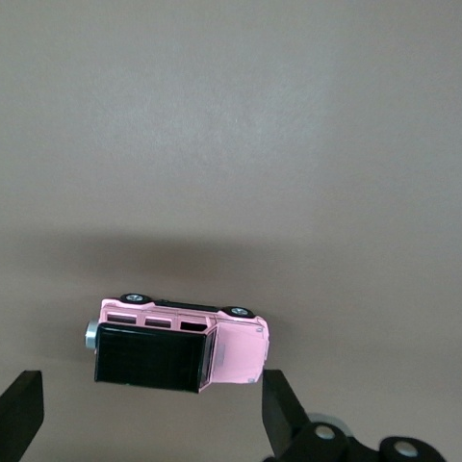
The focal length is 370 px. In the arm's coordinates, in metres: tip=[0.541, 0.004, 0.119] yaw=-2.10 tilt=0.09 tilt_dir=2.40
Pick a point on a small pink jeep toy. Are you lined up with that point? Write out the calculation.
Small pink jeep toy: at (160, 344)
Going straight down, the gripper lands at: (166, 287)
Offset right in the image ≈ -0.003 m
Offset up in the image ≈ -0.023 m
Image right, in the arm's axes = (cos(yaw), sin(yaw)) = (cos(-2.10), sin(-2.10)) = (-0.505, -0.863)
Image up, in the arm's axes = (-sin(yaw), cos(yaw)) = (0.863, -0.505)
Move = offset right * image right + offset up * image up = -0.003 * (-0.505, -0.863) + (-0.023) * (0.863, -0.505) = (-0.018, 0.014) m
Goal = tip + move = (0.541, 0.004) + (-0.018, 0.014) = (0.523, 0.018) m
Length of the move = sqrt((-0.018)^2 + 0.014^2) = 0.023 m
Lined up (within 0.02 m)? 0.023 >= 0.02, so no
